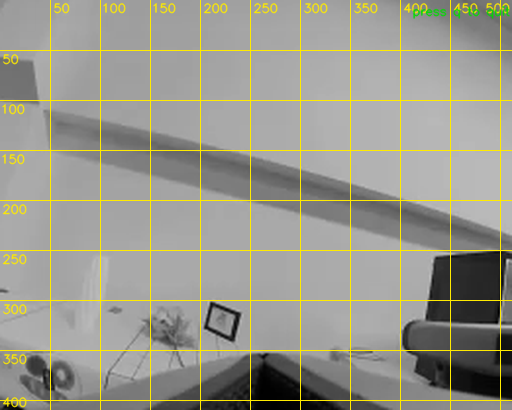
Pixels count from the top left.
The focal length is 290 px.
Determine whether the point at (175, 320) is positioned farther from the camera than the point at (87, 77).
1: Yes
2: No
2
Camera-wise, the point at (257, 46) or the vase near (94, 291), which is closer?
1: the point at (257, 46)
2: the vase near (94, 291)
2
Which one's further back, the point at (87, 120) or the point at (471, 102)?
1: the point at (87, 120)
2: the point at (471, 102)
2
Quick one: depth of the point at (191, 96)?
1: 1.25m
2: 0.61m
1
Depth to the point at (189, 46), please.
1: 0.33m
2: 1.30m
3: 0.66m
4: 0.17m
2
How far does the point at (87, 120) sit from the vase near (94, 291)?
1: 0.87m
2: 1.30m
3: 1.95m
1
